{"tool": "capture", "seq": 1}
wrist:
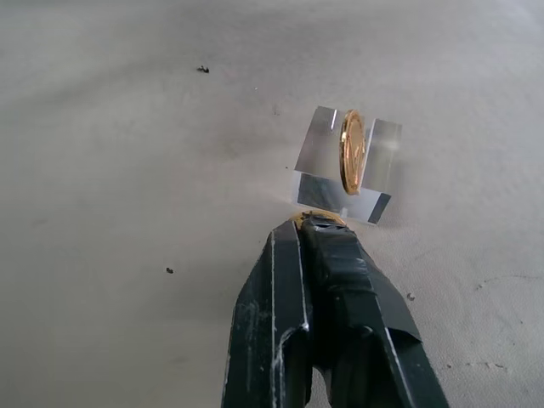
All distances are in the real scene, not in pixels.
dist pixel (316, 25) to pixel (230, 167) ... 9.7 cm.
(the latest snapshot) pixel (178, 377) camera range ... 8.7 cm.
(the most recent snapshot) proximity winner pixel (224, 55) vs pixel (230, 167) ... Pixel (230, 167).
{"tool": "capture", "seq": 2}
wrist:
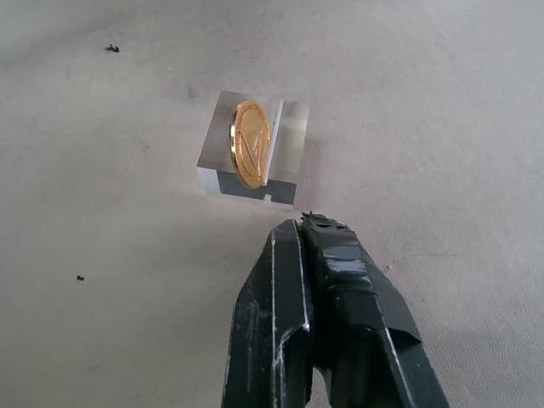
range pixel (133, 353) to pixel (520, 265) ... 11.8 cm.
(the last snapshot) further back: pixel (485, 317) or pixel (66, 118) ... Pixel (66, 118).
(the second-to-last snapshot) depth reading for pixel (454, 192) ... 11.8 cm.
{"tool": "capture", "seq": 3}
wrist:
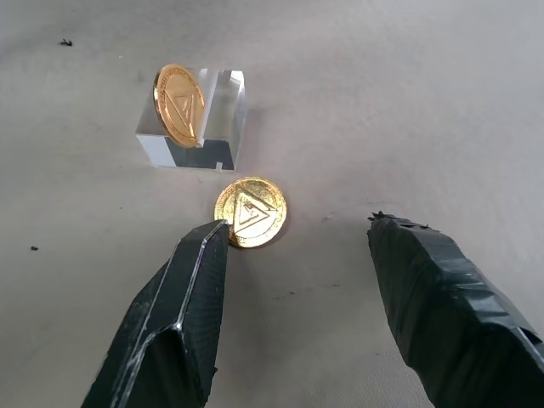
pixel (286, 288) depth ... 9.7 cm.
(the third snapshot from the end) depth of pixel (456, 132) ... 13.2 cm.
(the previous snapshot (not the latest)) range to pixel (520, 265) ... 10.3 cm.
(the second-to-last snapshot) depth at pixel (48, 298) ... 10.0 cm.
